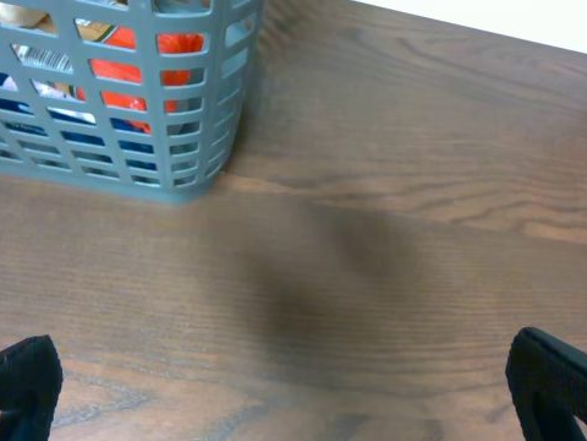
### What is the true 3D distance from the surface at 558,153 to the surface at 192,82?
About 47 centimeters

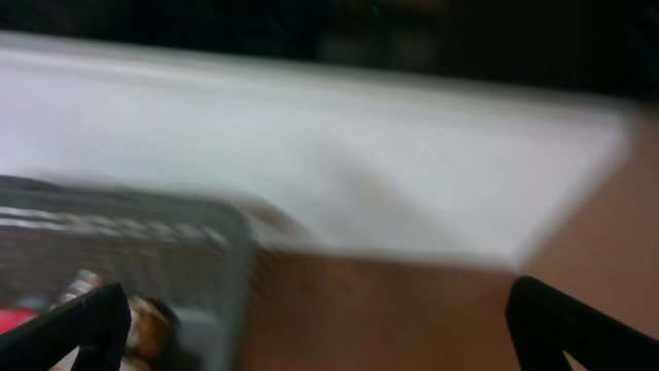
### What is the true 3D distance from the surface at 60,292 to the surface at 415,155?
About 63 centimeters

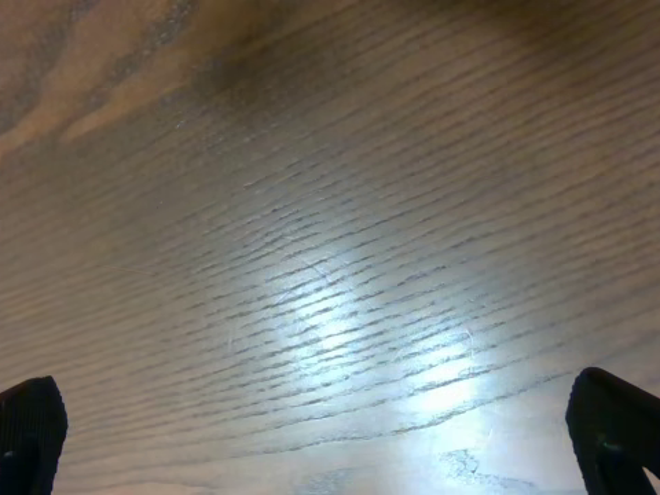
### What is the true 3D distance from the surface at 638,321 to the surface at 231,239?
About 15 centimeters

